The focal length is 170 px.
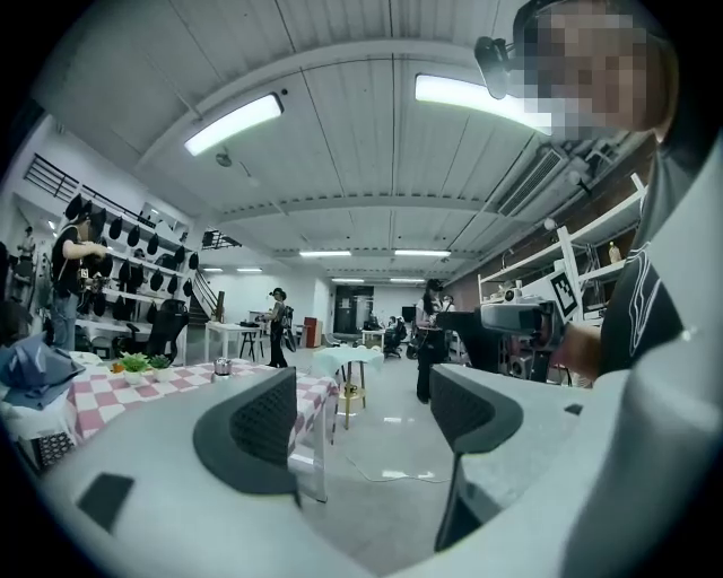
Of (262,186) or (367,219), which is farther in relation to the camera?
(367,219)

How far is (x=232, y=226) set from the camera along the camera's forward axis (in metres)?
3.064

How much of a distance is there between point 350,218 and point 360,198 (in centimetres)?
66.0

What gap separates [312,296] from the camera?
5.138m

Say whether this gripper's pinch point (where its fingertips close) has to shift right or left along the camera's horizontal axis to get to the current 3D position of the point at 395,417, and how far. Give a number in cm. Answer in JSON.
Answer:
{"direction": "right", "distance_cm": 34.6}

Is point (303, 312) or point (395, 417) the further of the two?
point (303, 312)

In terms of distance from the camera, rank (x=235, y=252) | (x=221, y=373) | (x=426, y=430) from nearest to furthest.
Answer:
(x=221, y=373) < (x=426, y=430) < (x=235, y=252)

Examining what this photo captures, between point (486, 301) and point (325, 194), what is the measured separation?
341.4 centimetres

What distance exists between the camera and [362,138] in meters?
1.450

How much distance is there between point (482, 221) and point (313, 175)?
298.6 centimetres

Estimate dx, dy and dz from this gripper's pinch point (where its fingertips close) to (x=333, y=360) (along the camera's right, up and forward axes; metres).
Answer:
(-0.281, -0.613, 1.315)

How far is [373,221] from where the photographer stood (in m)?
3.140

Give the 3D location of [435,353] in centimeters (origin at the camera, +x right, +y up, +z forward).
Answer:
(94.3, -91.1, 208.5)

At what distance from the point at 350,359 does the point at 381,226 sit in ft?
8.692

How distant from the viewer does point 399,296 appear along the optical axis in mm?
5496

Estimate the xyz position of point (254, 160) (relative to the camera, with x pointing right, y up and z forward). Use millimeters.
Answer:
(-1385, 1579, 1639)

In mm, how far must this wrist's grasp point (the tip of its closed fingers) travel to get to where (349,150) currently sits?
2187

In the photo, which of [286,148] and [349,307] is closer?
[286,148]

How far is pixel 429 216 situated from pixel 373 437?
324.3 cm

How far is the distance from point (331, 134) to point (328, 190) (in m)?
0.930

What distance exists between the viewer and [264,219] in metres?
3.026

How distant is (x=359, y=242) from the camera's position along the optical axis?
13.211 feet

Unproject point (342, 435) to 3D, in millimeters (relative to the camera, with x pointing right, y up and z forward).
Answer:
(-199, -1370, 1255)

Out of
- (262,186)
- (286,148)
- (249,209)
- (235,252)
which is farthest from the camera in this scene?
(235,252)

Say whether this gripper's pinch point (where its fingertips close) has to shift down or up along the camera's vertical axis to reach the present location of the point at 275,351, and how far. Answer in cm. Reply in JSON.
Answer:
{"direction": "down", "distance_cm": 108.2}

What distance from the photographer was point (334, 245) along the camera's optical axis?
423.7 centimetres

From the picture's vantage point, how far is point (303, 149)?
1.573m
